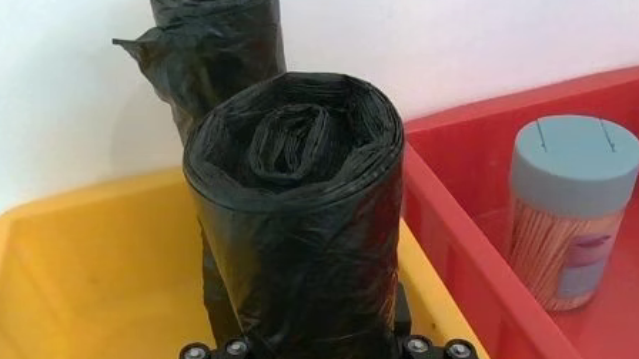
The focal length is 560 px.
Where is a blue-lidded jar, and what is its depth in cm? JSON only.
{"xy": [571, 237], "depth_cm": 23.6}
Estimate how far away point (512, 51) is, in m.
0.282
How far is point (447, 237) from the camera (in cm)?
22.8
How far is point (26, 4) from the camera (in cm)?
21.2
